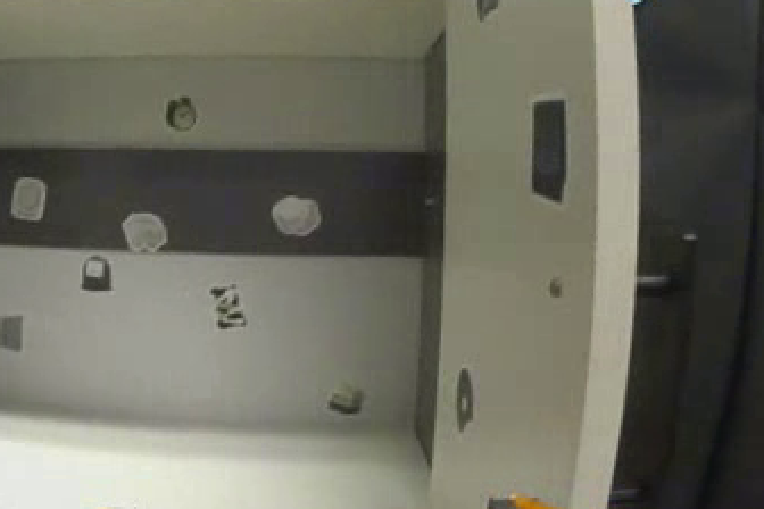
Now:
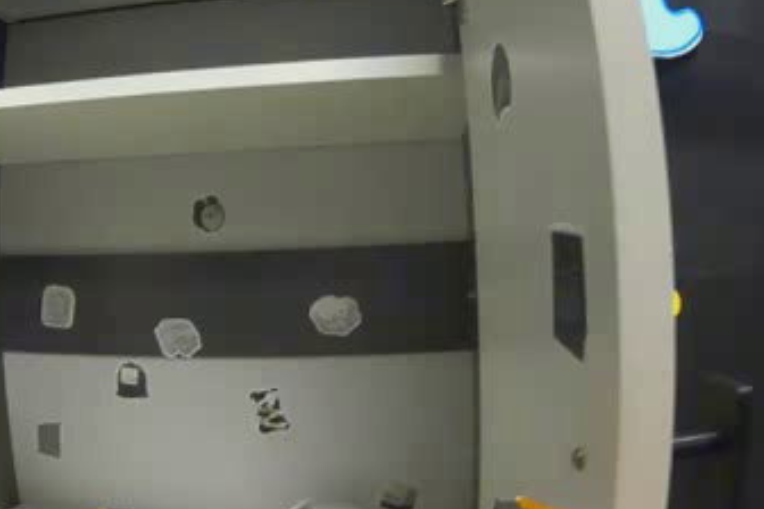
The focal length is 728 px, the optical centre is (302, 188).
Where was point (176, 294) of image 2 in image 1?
[142, 190]
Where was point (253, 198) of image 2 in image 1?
[224, 101]
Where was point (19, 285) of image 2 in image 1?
out of view
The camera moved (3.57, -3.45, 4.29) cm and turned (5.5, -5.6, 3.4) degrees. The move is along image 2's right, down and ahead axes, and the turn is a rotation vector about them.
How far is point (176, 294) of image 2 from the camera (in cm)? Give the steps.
In image 1: (142, 190)
Lens distortion: too large to triangulate
Estimated depth ≈ 70.7 cm
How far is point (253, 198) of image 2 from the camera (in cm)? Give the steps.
In image 1: (224, 101)
Lens distortion: too large to triangulate
Estimated depth ≈ 71.1 cm
